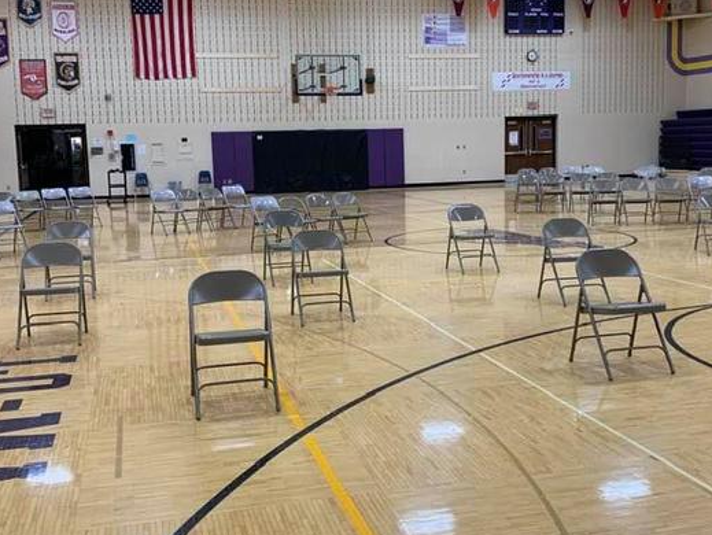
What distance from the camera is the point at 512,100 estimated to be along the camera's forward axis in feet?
89.4

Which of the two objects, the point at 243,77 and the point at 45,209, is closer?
the point at 45,209

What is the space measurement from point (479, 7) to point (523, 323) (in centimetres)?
2070

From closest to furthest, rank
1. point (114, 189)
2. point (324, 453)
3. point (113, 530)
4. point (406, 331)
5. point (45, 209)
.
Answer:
point (113, 530) → point (324, 453) → point (406, 331) → point (45, 209) → point (114, 189)

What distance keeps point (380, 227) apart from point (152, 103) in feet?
36.6

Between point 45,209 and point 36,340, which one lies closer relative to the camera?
point 36,340

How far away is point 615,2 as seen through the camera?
27.3 metres

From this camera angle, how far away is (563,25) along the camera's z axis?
1060 inches

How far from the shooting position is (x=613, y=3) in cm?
2726

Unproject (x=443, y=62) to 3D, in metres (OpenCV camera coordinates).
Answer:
(2.78, -6.50, 26.42)

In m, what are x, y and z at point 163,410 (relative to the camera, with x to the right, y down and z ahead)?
(-1.26, 0.94, 5.53)

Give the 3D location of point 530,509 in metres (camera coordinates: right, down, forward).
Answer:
(0.82, 1.14, 3.94)

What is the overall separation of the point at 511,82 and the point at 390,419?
23394mm

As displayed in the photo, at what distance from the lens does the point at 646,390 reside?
18.7 ft

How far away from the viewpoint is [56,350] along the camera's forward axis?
719 cm

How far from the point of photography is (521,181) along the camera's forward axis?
18.9 m

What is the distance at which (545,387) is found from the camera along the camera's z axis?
5.81 m

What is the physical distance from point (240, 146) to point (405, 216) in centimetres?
878

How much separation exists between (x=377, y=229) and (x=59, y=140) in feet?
41.0

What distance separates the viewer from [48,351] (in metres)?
7.15

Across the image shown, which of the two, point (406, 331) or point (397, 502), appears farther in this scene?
point (406, 331)

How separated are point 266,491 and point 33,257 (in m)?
4.10

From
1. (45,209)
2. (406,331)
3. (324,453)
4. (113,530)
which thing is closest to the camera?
(113,530)
